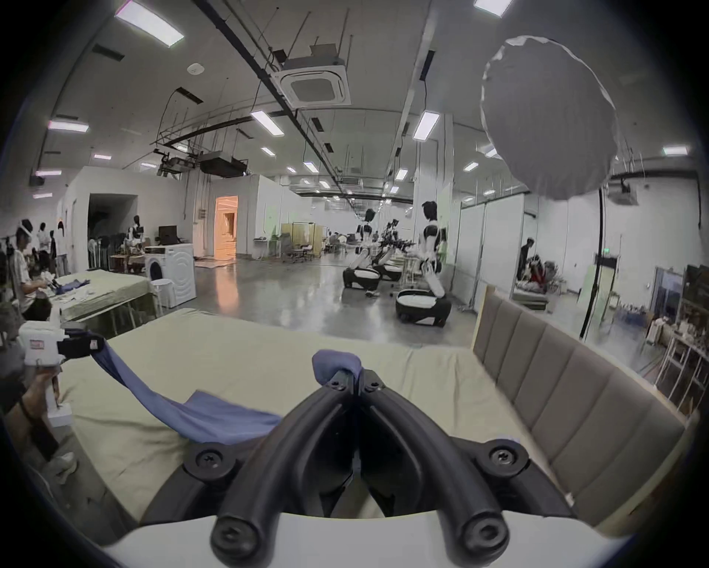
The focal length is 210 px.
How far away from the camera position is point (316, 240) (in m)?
7.908

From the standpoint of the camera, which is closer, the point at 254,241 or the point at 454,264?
the point at 454,264

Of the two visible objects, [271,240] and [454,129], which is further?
[271,240]

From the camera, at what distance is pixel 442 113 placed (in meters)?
4.697

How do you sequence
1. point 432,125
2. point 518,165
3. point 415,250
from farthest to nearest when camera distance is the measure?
1. point 432,125
2. point 415,250
3. point 518,165

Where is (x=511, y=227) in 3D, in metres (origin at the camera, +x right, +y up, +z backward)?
(1.973, 0.704, -2.094)

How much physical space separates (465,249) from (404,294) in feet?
5.956

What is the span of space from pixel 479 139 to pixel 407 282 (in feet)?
19.705

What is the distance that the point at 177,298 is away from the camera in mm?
2286

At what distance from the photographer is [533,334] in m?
0.561

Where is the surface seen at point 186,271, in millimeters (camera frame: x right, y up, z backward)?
(-2437, 190, -2429)

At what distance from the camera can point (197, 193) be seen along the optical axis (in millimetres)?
5868

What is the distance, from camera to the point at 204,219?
6549 mm

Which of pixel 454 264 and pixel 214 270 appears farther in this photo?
pixel 214 270

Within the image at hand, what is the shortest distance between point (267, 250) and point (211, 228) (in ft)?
8.129

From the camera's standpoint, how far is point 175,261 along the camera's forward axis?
7.123 ft

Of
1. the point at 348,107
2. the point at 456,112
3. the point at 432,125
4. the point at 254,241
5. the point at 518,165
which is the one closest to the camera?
the point at 518,165

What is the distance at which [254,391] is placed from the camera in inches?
24.94

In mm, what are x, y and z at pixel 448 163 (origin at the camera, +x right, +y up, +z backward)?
(2824, 3627, -5265)

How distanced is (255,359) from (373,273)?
344.9 centimetres

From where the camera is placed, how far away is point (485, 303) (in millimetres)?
982

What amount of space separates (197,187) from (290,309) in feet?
22.343

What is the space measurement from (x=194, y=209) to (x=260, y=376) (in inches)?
318.86
